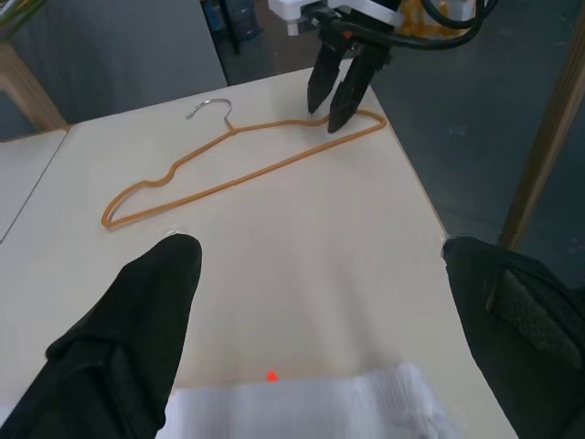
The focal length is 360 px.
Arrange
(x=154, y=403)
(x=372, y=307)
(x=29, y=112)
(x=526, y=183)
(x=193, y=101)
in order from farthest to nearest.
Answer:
1. (x=526, y=183)
2. (x=29, y=112)
3. (x=193, y=101)
4. (x=372, y=307)
5. (x=154, y=403)

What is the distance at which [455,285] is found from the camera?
9.2cm

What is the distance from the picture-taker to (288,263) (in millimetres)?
258

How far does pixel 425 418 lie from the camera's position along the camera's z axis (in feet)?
0.57

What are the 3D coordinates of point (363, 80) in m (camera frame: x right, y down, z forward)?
(0.060, -0.118, 0.300)

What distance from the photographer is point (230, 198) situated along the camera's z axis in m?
0.32

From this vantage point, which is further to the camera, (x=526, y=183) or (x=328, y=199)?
(x=526, y=183)

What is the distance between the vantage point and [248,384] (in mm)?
202

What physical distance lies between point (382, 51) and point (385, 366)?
0.23 meters

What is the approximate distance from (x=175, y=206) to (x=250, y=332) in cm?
15.5

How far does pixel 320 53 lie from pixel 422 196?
0.15m

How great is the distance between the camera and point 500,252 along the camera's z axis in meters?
0.08

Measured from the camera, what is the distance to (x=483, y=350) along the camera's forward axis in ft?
0.26

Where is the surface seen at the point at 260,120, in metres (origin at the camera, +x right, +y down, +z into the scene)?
(-0.034, -0.110, 0.394)

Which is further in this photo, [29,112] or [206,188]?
[29,112]

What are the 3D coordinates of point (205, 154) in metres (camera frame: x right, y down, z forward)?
(-0.090, -0.070, 0.375)

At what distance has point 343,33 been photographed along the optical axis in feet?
0.90

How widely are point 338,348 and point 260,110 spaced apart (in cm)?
29.0

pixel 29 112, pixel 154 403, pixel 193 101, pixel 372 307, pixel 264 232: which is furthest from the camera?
pixel 29 112

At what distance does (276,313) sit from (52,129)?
1.520ft

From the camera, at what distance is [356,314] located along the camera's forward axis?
0.729 ft

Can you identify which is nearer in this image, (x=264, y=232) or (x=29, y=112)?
(x=264, y=232)

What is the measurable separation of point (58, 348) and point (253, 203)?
253 millimetres
